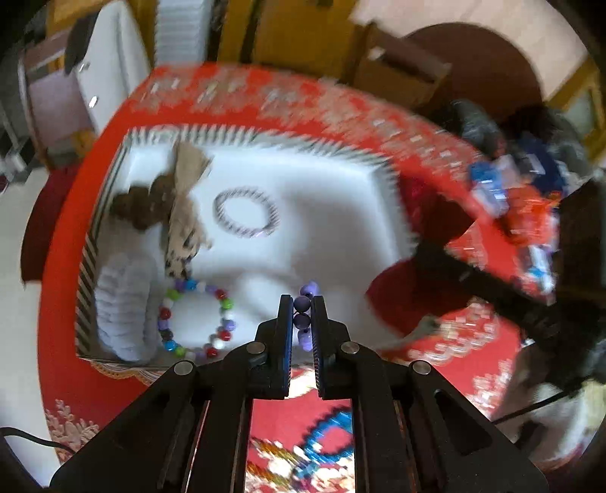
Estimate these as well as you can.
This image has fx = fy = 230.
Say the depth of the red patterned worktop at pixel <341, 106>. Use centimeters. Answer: 37.8cm
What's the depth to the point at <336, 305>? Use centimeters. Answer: 21.7cm
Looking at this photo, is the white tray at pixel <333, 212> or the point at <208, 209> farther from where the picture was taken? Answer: The white tray at pixel <333, 212>
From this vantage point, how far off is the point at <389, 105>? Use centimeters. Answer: 46.0cm
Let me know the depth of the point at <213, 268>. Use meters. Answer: 0.195m
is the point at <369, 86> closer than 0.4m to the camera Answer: No
